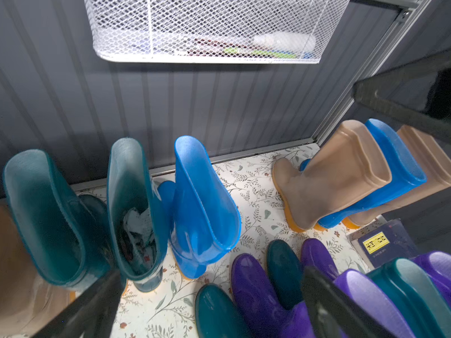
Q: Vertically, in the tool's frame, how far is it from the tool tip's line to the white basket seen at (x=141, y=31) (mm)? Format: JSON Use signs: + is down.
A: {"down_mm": -123}
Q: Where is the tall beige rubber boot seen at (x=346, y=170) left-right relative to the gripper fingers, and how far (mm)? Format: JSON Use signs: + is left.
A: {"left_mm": -267}
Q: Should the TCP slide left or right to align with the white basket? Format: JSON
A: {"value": "left"}
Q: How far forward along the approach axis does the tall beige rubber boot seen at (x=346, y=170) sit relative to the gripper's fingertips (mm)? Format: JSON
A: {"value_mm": 266}
